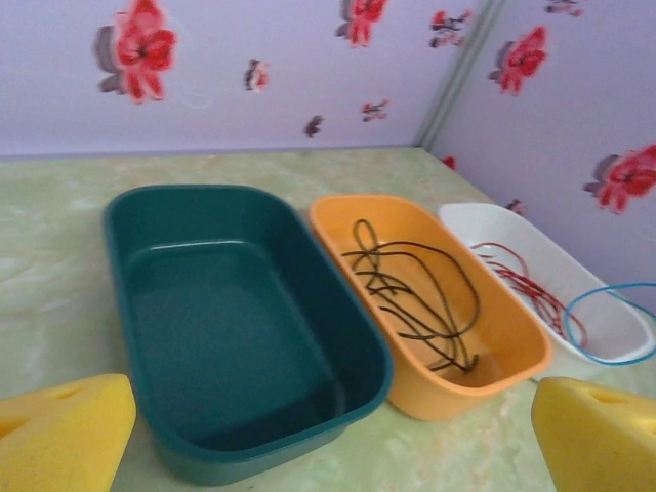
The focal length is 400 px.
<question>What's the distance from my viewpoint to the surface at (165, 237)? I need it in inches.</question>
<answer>14.5 in</answer>
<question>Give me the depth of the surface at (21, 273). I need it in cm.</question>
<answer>31.4 cm</answer>
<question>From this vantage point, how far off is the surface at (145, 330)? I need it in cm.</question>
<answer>30.4 cm</answer>
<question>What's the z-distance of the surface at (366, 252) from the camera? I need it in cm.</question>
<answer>44.8 cm</answer>
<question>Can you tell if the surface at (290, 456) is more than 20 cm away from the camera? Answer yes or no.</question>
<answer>yes</answer>
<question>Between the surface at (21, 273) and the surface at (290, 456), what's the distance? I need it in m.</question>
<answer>0.253 m</answer>
